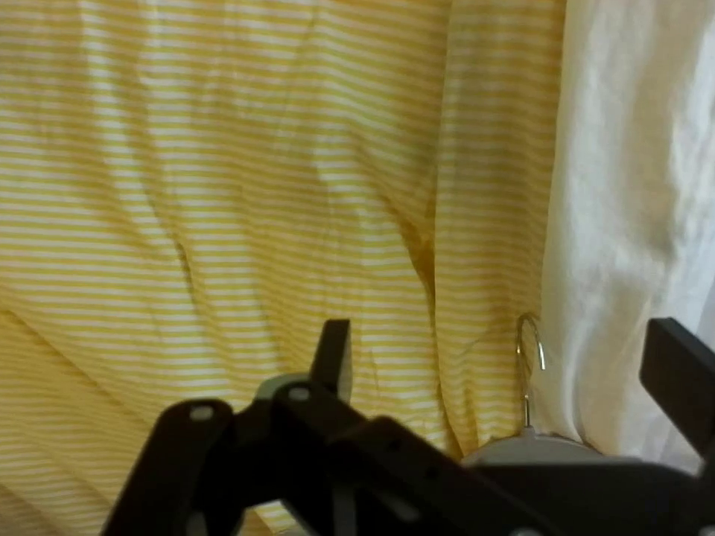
[request] Of the surface at (x=603, y=132) and the surface at (x=169, y=413), which lies nearer to the camera?
[reply] surface at (x=169, y=413)
[request] Please report the distance between the lens and the surface at (x=188, y=233). Report lengths in cm.
[reply] 39.6
[request] Now determine: the surface at (x=430, y=383) or the surface at (x=30, y=367), which is farther from the camera?
[reply] surface at (x=30, y=367)
[request] Please verify whether the lens is less than 65 cm from the surface at (x=247, y=362). Reply YES or NO.
[reply] YES
[request] the depth at the surface at (x=252, y=379)? Report lengths in cm.
[reply] 41.4
